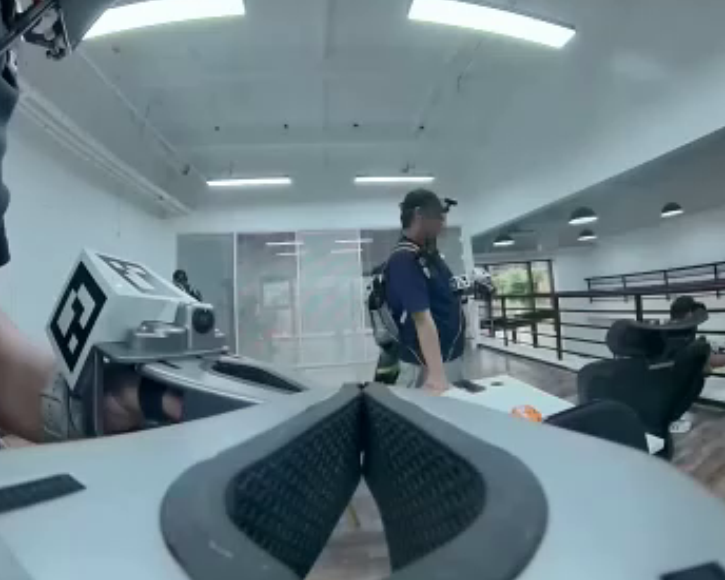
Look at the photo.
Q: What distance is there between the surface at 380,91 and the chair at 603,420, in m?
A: 3.92 m
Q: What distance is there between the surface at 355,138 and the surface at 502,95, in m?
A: 2.22 m
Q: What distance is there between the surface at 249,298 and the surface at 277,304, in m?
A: 0.48 m
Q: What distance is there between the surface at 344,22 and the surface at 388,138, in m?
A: 2.31 m
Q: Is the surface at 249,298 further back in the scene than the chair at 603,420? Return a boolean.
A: true
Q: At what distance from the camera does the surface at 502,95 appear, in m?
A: 3.45 m
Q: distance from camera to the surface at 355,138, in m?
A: 4.43 m
